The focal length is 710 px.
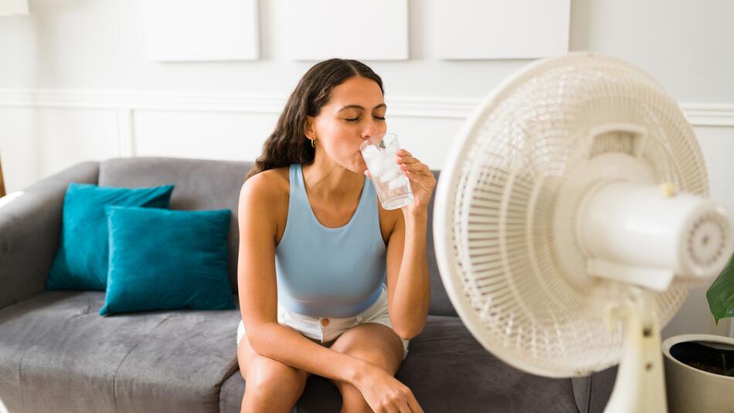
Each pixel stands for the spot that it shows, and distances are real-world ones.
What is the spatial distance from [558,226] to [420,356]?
1193 millimetres

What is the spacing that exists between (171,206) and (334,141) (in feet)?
3.62

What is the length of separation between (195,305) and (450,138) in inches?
41.5

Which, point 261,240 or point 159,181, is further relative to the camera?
point 159,181

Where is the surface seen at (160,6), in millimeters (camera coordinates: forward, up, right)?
(2822, 797, -825)

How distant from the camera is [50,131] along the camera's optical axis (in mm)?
3154

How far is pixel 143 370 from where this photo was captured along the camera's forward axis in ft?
6.22

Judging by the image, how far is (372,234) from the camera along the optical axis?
180 cm

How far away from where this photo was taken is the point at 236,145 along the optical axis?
2842 millimetres

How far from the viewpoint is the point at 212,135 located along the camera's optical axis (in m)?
2.88

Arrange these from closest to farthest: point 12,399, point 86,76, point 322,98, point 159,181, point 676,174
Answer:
point 676,174, point 322,98, point 12,399, point 159,181, point 86,76

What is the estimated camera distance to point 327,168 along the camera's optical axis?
180 cm

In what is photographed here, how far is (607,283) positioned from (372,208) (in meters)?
1.05

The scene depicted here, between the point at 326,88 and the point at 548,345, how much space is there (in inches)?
39.0

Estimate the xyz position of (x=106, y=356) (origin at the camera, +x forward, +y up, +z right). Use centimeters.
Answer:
(196, -41, -72)

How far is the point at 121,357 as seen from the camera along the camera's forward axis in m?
1.94

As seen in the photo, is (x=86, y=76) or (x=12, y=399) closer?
(x=12, y=399)

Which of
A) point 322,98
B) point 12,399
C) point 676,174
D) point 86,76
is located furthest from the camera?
point 86,76

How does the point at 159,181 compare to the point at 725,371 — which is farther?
the point at 159,181

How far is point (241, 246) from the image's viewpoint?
5.55 ft

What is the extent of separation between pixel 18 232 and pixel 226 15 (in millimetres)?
1093

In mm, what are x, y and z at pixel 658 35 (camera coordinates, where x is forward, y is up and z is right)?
(2256, 546, 930)

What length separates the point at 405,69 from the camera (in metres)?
2.54
